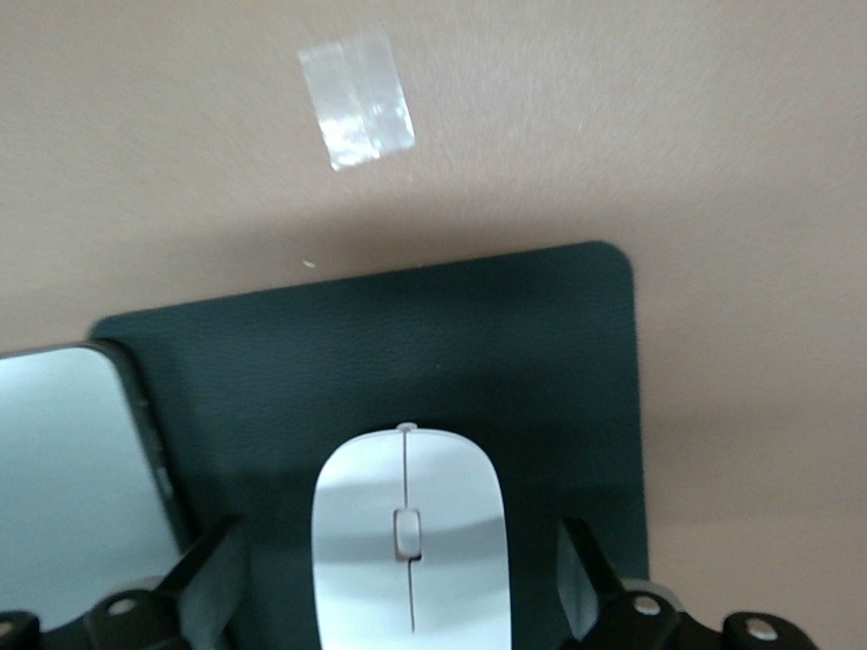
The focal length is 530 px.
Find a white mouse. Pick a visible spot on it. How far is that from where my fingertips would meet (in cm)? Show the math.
Where the fingertips would meet: at (404, 529), depth ≈ 16.4 cm
White mouse: at (411, 554), depth ≈ 15.1 cm
Ahead = object depth − fingertip depth = 15.1 − 16.4 = -1.3 cm
Right of the fingertips ≈ 0.3 cm
Down from the fingertips ≈ 0.2 cm
Distance = √(ahead² + right² + down²) = √((-1.3)² + 0.3² + 0.2²) = 1.3 cm
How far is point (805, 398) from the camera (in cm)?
16.0
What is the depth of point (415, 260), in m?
0.150
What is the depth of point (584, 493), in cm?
16.7
